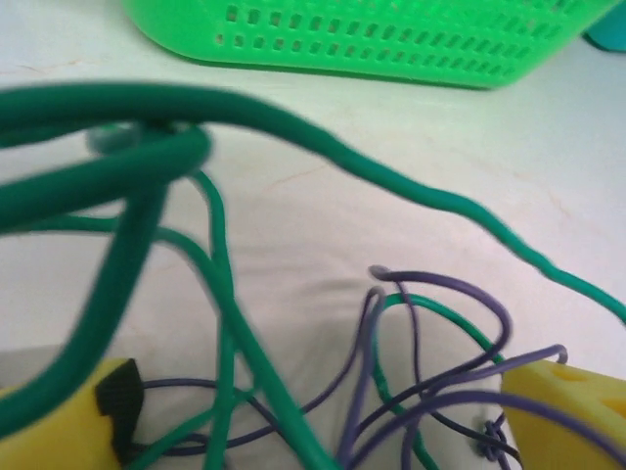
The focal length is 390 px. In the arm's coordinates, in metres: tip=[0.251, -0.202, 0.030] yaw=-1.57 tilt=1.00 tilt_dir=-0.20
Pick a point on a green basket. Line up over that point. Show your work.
Green basket: pixel (466, 43)
Going straight down, the gripper lands at: (302, 387)
Error right in the picture ≈ 0.058 m
Error up in the picture ≈ 0.129 m
Picture right, in the arm's axes = (cos(yaw), sin(yaw)) = (cos(-1.57), sin(-1.57)) = (0.001, -1.000)
Picture up, in the arm's axes = (-sin(yaw), cos(yaw)) = (1.000, 0.001)
Move = error right · picture right + error up · picture up = 0.058 · (0.001, -1.000) + 0.129 · (1.000, 0.001) = (0.129, -0.058) m
New position = tip + move = (0.251, -0.202) + (0.129, -0.058) = (0.380, -0.260) m
Length of the move = √(0.129² + (-0.058)²) = 0.141 m
Already lined up (within 0.02 m)? 0.141 ≥ 0.02, so no
